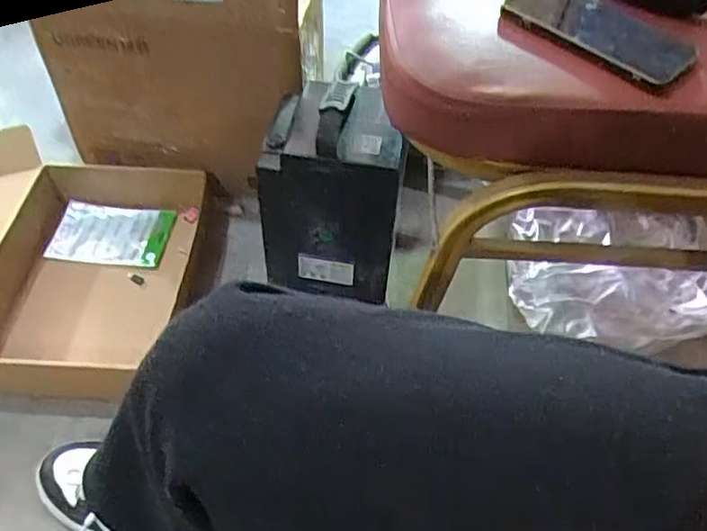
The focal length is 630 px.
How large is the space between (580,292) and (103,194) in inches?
30.13

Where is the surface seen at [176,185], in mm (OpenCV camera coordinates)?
(-279, -126, 994)

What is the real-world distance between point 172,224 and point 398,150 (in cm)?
42.7

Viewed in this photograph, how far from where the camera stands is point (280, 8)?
2.391ft

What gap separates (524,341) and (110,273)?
0.776 metres

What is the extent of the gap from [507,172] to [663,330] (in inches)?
20.40

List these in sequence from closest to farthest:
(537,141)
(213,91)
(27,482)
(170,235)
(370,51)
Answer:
1. (537,141)
2. (27,482)
3. (213,91)
4. (170,235)
5. (370,51)

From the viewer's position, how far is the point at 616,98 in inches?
19.91

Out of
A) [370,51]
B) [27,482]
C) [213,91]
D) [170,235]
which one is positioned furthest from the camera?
[370,51]

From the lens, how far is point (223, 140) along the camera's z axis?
982mm

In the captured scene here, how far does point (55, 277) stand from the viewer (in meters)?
0.916

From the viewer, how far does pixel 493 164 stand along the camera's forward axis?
1.812 ft

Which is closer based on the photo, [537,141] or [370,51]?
[537,141]

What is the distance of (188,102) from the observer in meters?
0.921

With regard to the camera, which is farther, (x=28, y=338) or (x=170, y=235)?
(x=170, y=235)

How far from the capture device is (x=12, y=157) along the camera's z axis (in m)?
0.984

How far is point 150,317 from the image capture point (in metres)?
0.932

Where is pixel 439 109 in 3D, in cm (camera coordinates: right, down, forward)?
(7.1, -13.0, 52.4)

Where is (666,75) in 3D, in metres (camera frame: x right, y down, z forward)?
(0.273, -0.166, 0.549)

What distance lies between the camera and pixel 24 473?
2.513 feet

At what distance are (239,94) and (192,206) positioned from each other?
0.696 feet

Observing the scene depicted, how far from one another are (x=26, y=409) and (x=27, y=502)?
0.436 ft

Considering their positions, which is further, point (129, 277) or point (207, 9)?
point (129, 277)
